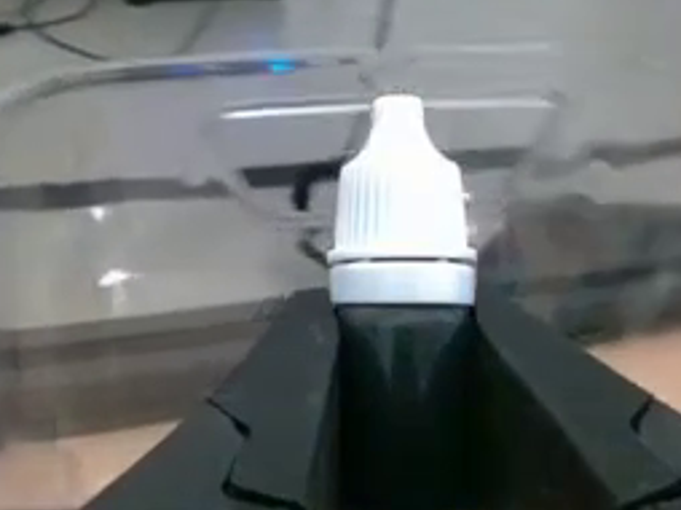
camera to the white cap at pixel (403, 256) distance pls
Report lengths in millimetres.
96 mm
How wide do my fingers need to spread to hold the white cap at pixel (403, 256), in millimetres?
14 mm
